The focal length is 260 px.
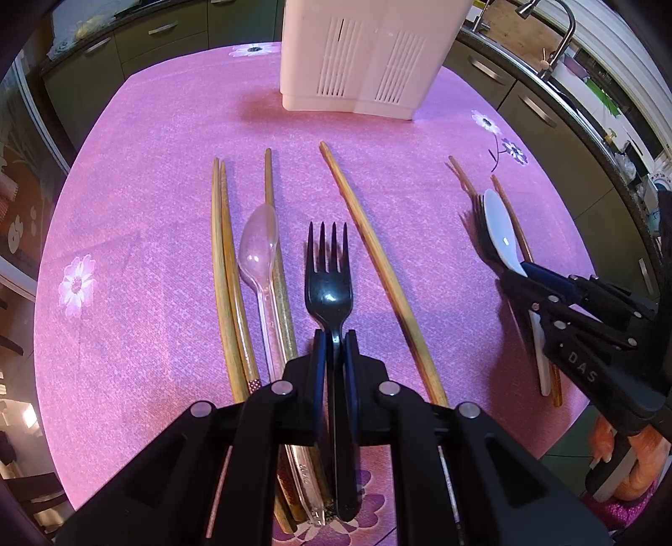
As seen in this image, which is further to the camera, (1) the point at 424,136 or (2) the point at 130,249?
(1) the point at 424,136

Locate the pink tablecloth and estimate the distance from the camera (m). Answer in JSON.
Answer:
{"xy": [139, 235], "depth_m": 0.130}

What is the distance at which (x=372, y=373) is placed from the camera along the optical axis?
88mm

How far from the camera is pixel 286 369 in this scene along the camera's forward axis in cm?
9.3

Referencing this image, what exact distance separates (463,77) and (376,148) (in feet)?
2.385

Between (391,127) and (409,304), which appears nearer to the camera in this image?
(409,304)

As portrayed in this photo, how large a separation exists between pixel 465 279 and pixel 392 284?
0.187 ft

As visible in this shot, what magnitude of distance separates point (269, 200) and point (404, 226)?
8.9cm

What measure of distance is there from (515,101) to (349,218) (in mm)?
760

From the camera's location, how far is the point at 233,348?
0.388ft

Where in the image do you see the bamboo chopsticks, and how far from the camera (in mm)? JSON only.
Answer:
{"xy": [223, 269], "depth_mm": 132}

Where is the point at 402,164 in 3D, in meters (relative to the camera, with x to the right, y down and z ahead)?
(0.056, -0.090, 0.190)

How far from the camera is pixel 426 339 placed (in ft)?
0.456

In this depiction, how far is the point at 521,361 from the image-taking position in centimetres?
14.4

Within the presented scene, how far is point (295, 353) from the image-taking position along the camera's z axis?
0.124 metres

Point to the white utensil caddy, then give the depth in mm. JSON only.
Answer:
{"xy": [370, 55], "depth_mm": 147}

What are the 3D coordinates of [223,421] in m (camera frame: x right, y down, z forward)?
(-0.035, 0.047, 0.068)

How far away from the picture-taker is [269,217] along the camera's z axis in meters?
0.149

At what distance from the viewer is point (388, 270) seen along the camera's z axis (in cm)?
14.8

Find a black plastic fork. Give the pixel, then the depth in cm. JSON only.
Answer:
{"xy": [329, 277], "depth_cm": 13.9}

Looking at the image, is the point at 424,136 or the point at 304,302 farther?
the point at 424,136
